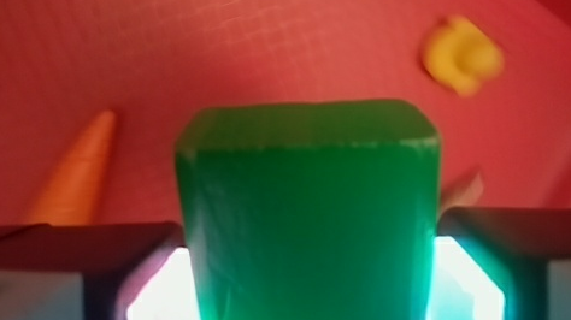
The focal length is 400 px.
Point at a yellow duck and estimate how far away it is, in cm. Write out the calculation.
Pixel: (461, 58)
Edges: (433, 30), (484, 81)
Apparent span = sqrt((484 - 433)**2 + (81 - 30)**2) = 72 px
Real span ~ 3.4 cm
Depth = focal length * real span / apparent span = 400 * 3.4 / 72 = 18.9 cm
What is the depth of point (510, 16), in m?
0.21
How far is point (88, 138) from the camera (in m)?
0.17
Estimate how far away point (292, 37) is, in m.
0.19
